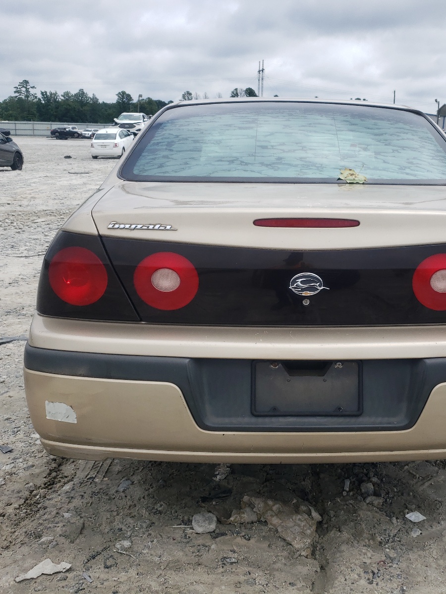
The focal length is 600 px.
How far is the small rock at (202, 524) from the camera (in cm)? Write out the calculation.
Edges: (191, 523), (216, 523)
Actual size ~ 7.6 cm
Size in pixels = 216 - 191 = 25 px
Distance from the camera = focal length * actual size / size in pixels = 600 * 7.6 / 25 = 182.4 cm
